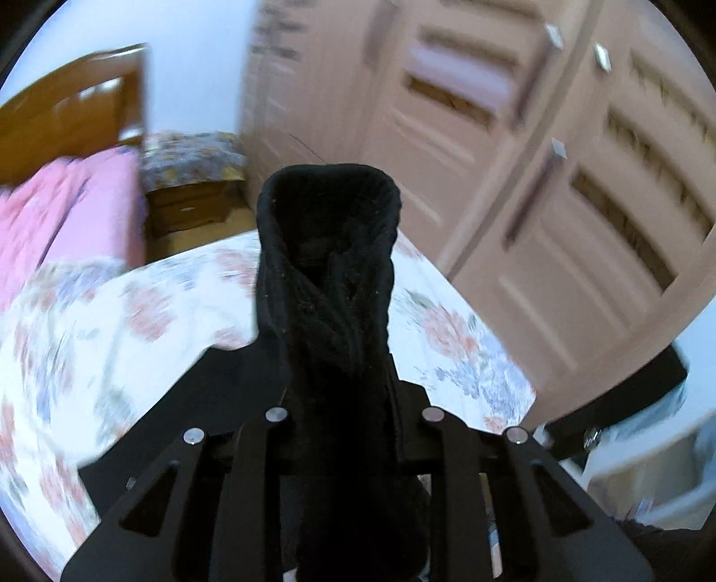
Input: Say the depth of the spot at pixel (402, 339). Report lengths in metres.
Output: 0.442 metres.
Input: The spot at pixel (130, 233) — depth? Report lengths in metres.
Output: 0.634 metres.
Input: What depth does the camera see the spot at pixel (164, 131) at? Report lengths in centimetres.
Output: 107.7 centimetres.
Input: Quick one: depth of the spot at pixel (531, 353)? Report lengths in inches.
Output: 18.2 inches.
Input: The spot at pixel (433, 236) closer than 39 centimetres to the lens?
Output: No.
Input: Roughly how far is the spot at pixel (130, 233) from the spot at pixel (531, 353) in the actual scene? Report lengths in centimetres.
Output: 110.6 centimetres.
